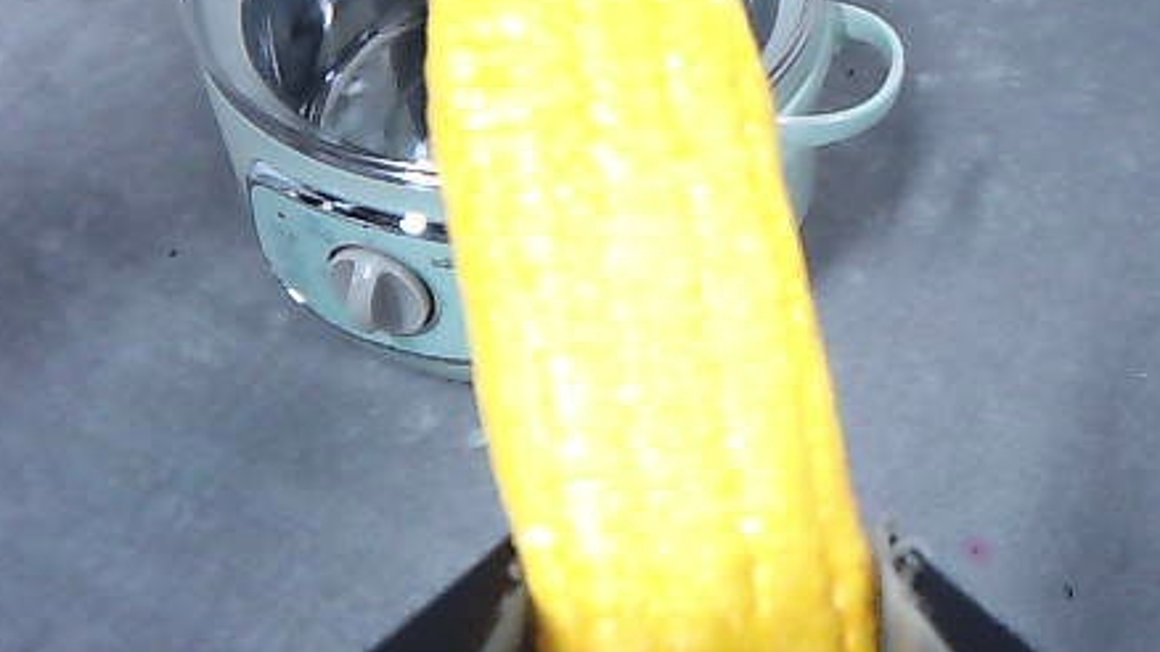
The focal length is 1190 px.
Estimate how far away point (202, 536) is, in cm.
45.5
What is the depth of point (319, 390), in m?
0.494
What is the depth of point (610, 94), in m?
0.114
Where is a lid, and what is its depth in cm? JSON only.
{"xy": [321, 70], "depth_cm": 50.7}
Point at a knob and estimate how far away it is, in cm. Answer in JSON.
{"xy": [387, 300], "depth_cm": 42.1}
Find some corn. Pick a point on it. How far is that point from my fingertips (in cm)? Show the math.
Where the fingertips would meet: at (721, 568), depth ≈ 13.4 cm
Corn: at (658, 409), depth ≈ 11.0 cm
Ahead = object depth - fingertip depth = 11.0 - 13.4 = -2.4 cm
Right of the fingertips ≈ -0.6 cm
Down from the fingertips ≈ -1.9 cm
Straight-line distance = √(ahead² + right² + down²) = √((-2.4)² + (-0.6)² + (-1.9)²) = 3.1 cm
